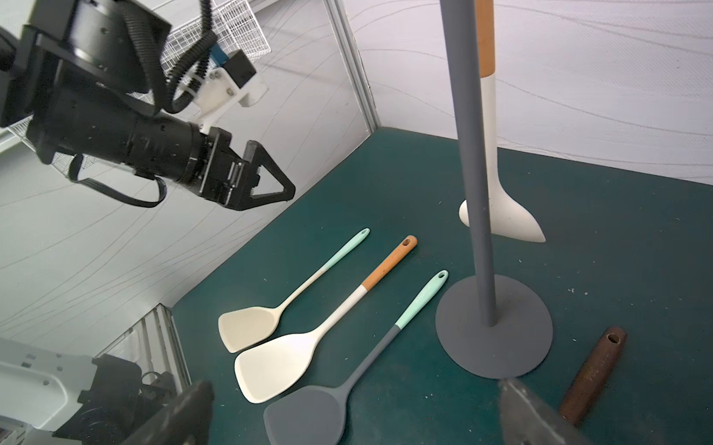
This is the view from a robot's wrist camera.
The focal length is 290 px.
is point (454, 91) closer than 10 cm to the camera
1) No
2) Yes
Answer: 1
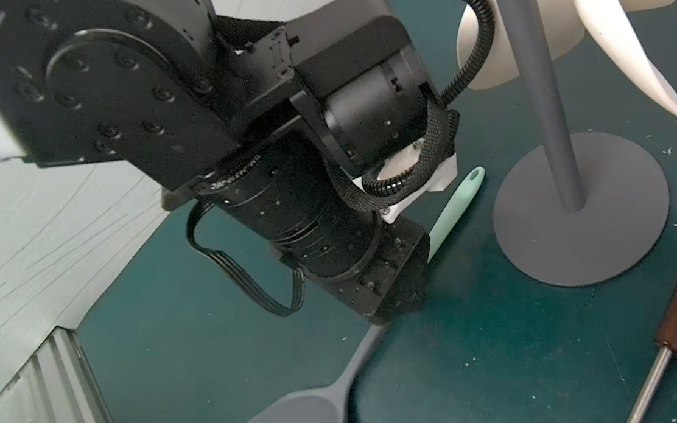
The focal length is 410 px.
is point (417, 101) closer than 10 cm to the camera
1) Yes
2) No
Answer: 2
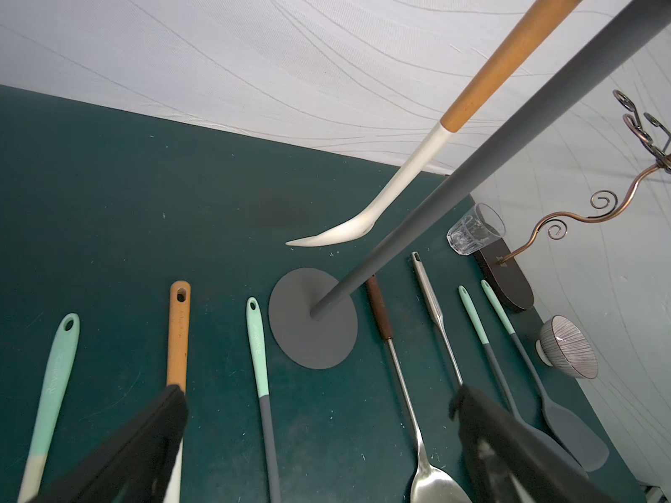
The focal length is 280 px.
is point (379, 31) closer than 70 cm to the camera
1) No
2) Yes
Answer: 2
